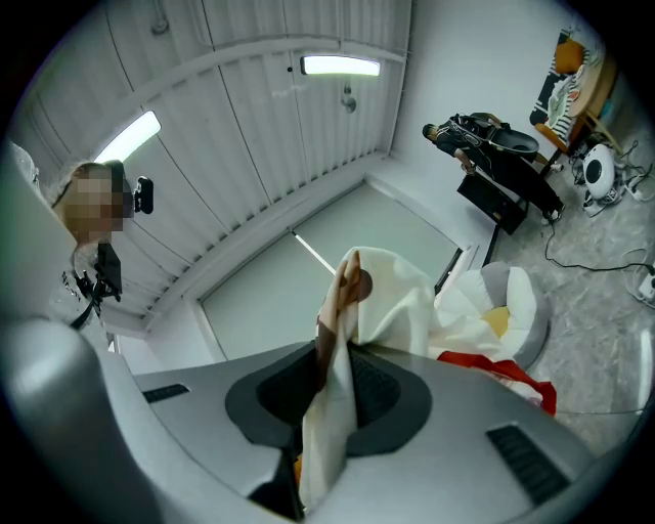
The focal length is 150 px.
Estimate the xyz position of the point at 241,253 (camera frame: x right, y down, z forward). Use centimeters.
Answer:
(-145.2, -19.6, 232.2)

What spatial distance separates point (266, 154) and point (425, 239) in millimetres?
2832

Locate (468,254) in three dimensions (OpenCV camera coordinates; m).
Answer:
(2.233, -0.178, 2.009)

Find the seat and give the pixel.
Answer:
(500, 306)

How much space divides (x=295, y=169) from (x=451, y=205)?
9.831ft

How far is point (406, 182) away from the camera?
2.784 meters

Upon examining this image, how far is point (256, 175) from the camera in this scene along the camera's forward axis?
190.4cm

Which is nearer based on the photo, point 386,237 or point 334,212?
point 386,237

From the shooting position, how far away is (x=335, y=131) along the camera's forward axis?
2198mm

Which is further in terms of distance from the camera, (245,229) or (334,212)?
(334,212)

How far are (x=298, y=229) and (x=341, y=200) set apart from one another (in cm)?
106.9

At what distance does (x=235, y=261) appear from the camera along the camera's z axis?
232.7 centimetres

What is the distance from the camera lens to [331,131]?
2.154 m

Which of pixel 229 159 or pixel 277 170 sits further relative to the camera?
pixel 277 170

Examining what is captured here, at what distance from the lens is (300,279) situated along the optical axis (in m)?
2.228

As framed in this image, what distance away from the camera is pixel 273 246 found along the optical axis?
2510mm

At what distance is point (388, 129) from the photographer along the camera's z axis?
2.743 meters

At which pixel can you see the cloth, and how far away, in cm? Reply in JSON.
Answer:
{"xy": [394, 298], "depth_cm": 11.5}

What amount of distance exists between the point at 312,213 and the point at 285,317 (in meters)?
1.872
